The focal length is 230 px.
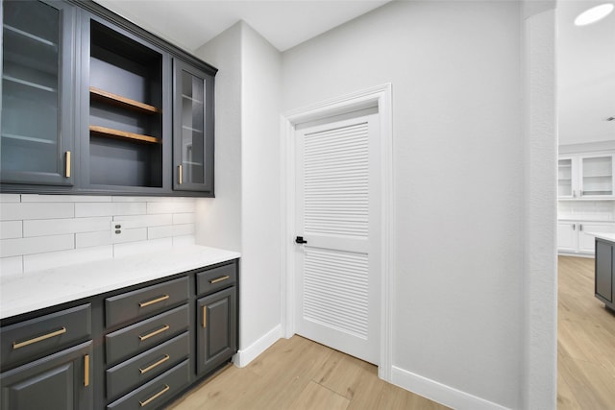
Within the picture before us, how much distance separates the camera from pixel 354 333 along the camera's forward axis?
6.41 feet

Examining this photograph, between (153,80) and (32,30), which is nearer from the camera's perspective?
(32,30)

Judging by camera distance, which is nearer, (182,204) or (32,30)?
(32,30)

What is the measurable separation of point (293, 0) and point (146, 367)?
256 centimetres

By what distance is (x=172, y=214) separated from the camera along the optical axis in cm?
205

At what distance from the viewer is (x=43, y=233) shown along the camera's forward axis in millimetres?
1438

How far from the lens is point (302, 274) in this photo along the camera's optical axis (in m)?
2.24

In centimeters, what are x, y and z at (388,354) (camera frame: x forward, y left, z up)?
(167, -58, -108)

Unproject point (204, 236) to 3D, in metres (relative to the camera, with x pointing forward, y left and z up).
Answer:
(2.12, 0.94, -0.29)

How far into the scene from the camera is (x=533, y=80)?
3.90 ft

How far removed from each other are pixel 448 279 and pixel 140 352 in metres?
1.88

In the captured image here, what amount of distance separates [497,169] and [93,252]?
266 centimetres

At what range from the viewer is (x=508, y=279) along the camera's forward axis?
4.34ft

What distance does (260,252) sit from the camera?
202 cm

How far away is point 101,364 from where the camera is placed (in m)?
1.17

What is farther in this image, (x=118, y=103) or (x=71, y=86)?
(x=118, y=103)

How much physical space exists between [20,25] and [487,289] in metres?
2.90

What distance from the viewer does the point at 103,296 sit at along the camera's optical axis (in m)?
1.17

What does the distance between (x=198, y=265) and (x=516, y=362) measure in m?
1.97

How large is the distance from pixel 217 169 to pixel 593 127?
671 centimetres

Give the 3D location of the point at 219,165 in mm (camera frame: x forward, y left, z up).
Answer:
(2002, 755, 338)
